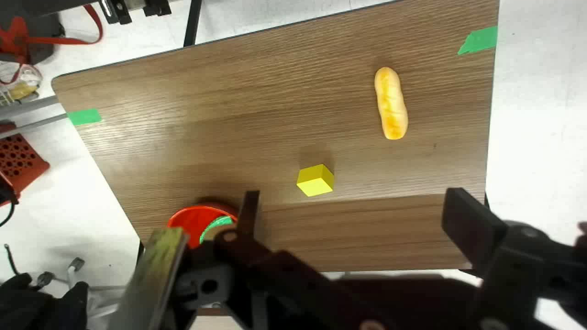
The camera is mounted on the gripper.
Distance of point (191, 20) from the lens? Use a full sentence. Answer: From the lens, point (191, 20) is about 899 millimeters away.
Do you think point (196, 201) or point (106, 220) is closer to the camera? Use a full sentence. Answer: Between point (106, 220) and point (196, 201), the nearer to the camera turns out to be point (196, 201).
depth from camera for point (398, 188)
Use a full sentence. Answer: Seen from the camera, point (398, 188) lies at a depth of 515 millimeters.
Estimate how far from the lens point (161, 45) is. Use a full sentence. Answer: Relative to the camera, point (161, 45) sits at a depth of 1160 millimeters.
